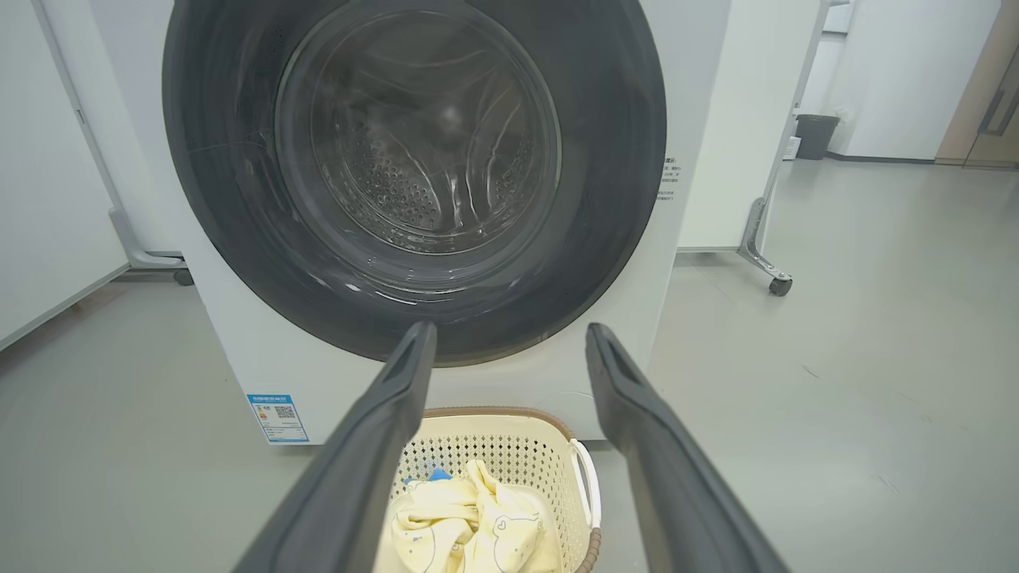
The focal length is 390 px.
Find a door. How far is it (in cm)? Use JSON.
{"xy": [612, 160], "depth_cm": 37.7}
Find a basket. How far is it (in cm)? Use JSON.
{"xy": [518, 425], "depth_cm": 54.0}
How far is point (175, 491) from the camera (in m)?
0.571
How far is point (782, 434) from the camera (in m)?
0.675
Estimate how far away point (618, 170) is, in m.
0.379
